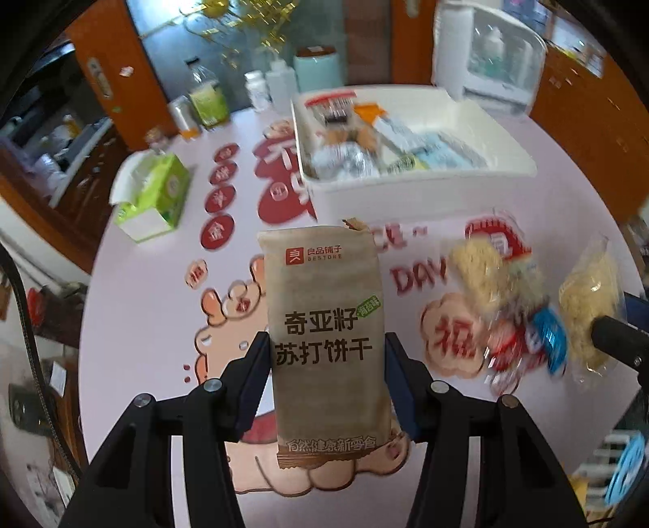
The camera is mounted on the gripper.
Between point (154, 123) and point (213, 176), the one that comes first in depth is point (213, 176).
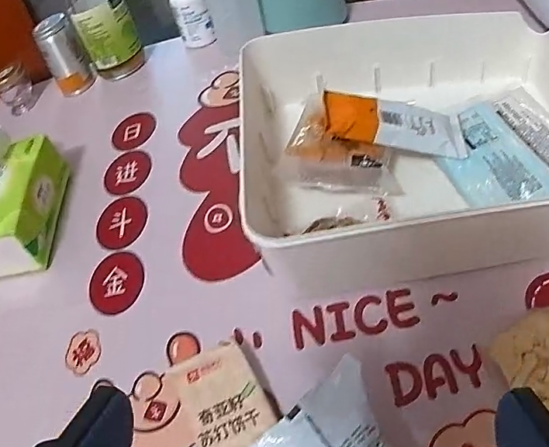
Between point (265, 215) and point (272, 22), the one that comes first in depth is point (265, 215).
